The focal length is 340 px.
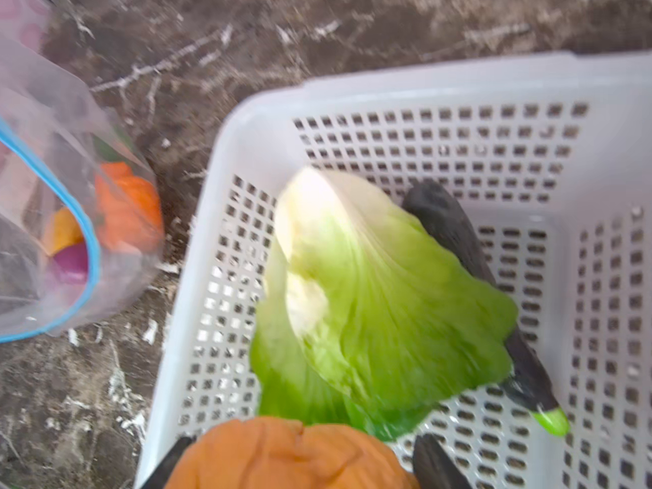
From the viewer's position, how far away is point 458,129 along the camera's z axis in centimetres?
21.2

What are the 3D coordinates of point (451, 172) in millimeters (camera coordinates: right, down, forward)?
(84, -45, 242)

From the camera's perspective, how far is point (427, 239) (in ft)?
0.68

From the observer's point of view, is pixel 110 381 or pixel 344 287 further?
pixel 110 381

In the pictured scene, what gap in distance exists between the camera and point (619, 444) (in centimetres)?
16.9

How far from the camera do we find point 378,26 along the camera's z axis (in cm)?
34.5

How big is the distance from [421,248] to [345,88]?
0.10 m

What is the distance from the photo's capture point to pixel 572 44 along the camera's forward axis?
0.28m

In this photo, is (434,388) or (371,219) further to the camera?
(371,219)

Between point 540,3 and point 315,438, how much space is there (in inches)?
14.12

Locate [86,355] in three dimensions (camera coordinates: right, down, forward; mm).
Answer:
(-283, 123, 373)

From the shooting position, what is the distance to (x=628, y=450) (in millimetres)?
165

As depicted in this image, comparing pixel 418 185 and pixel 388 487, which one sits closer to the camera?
pixel 388 487

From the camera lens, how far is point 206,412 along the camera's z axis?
226 mm

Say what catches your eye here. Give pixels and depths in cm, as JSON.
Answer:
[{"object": "cabbage", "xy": [374, 305], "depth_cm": 18.5}, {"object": "dark cucumber", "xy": [453, 226], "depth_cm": 22.8}]

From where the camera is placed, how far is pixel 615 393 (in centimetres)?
18.1

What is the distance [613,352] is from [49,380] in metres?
0.54

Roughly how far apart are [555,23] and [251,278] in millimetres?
303
